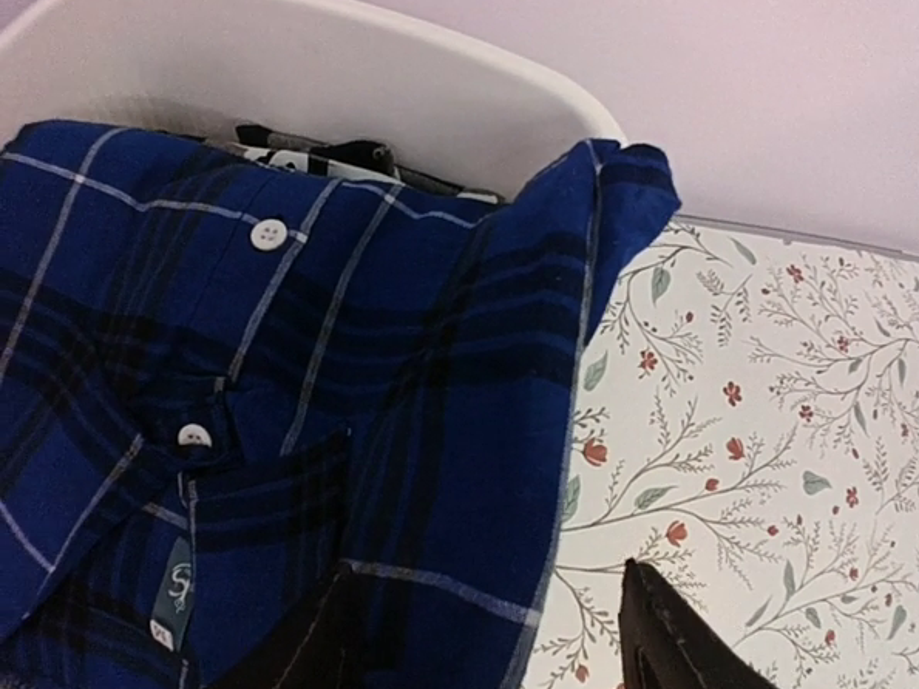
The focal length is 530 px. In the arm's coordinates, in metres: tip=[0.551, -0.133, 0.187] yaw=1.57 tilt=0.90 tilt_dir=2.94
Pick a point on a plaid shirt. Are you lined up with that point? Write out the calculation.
Plaid shirt: pixel (376, 368)
Spot straight below the gripper: (491, 588)
Error right in the picture ≈ -0.024 m
Error up in the picture ≈ 0.062 m
Picture right, in the arm's axes = (cos(yaw), sin(yaw)) = (cos(1.57), sin(1.57)) = (0.001, 1.000)
Picture up, in the arm's axes = (-sin(yaw), cos(yaw)) = (-1.000, 0.001)
Move = error right * picture right + error up * picture up = -0.024 * (0.001, 1.000) + 0.062 * (-1.000, 0.001) = (-0.062, -0.024) m
New position = tip + move = (0.551, -0.133) + (-0.062, -0.024) = (0.489, -0.157) m
Distance to move = sqrt((-0.062)^2 + (-0.024)^2) = 0.066 m
Lined up (within 0.02 m)? 0.066 >= 0.02, so no
